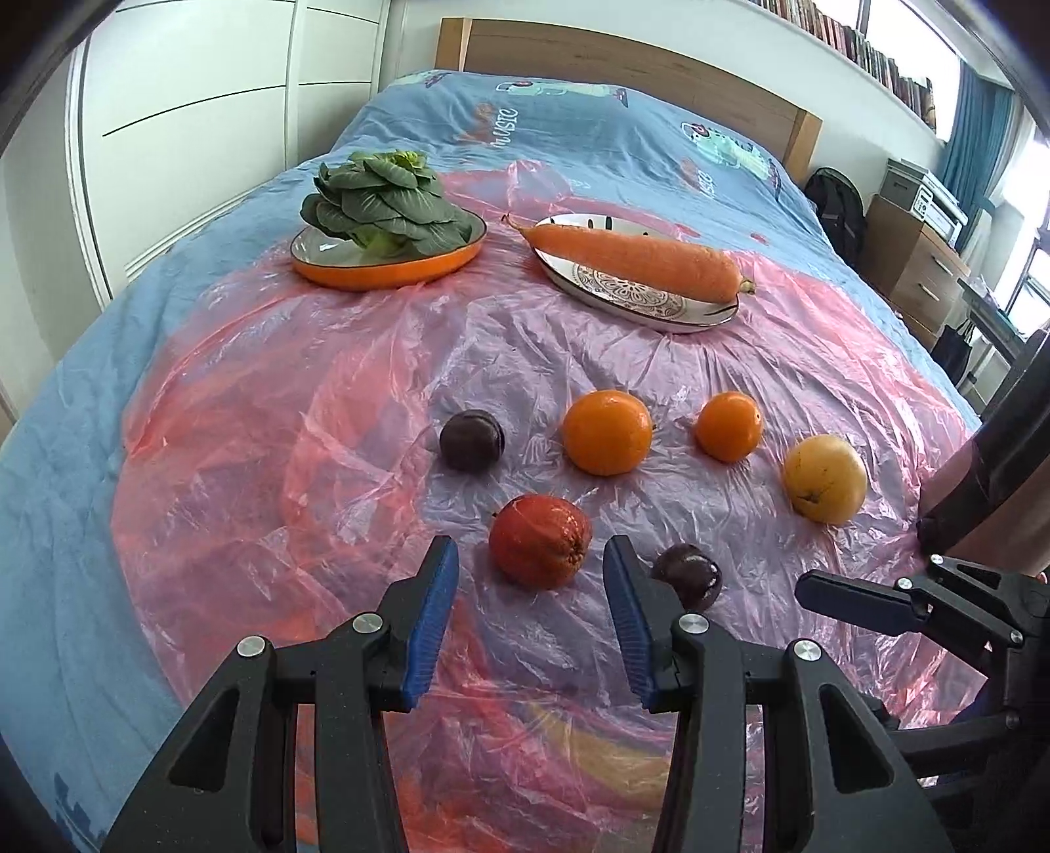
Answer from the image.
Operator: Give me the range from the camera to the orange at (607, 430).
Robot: Estimated at 17.2 cm.
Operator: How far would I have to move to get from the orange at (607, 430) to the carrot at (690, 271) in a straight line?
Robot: Roughly 20.1 cm in a straight line.
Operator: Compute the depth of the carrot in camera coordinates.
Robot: It's about 28.6 cm away.
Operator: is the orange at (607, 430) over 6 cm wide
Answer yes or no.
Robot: no
